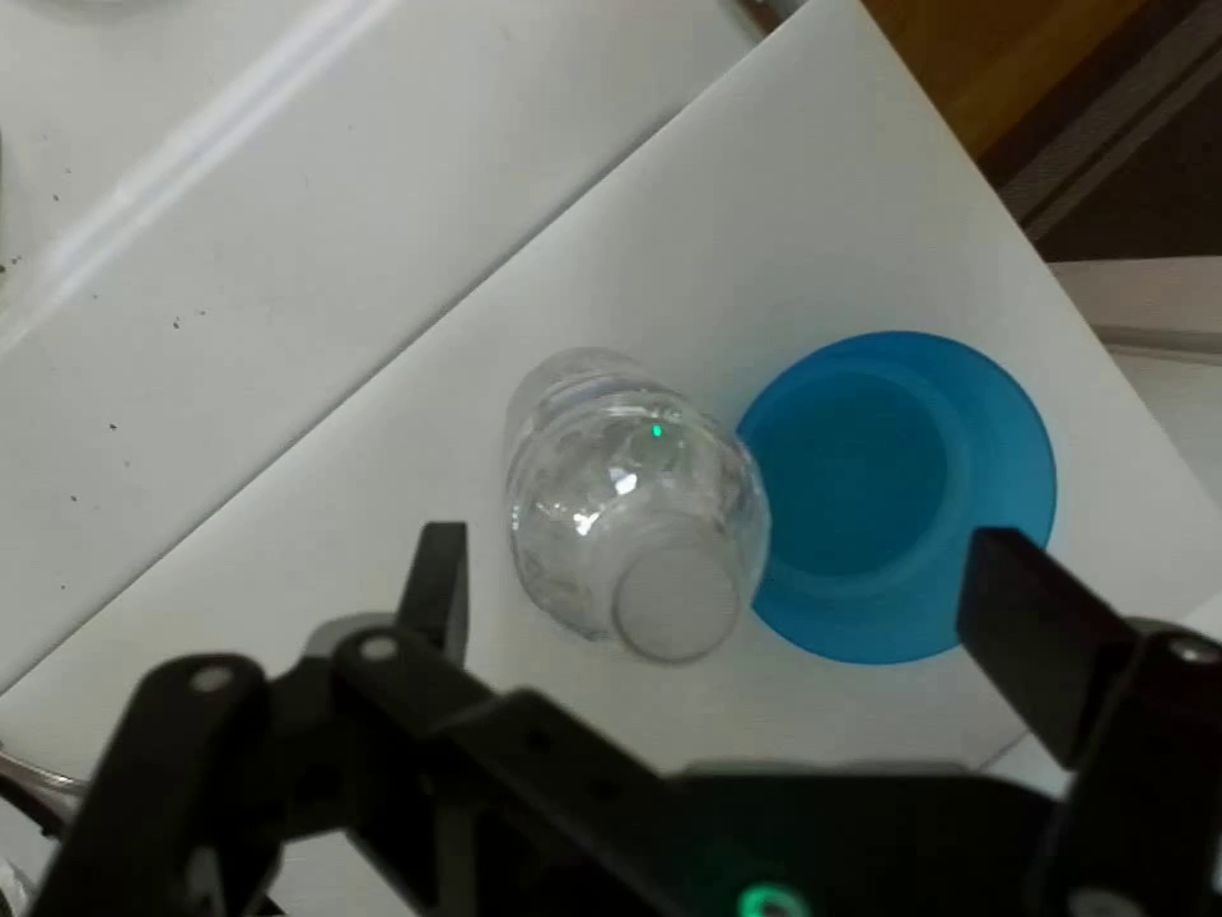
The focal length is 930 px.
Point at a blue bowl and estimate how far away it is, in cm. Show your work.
Location: (900, 490)
Edge pixels: (886, 333), (916, 660)
Size in pixels = sqrt((916 - 886)^2 + (660 - 333)^2) = 328 px
Real size ≈ 12.2 cm
Distance from the camera = focal length * real size / size in pixels = 930 * 12.2 / 328 = 34.6 cm
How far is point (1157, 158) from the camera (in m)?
1.305
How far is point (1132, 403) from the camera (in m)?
0.373
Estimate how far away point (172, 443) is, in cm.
36.8
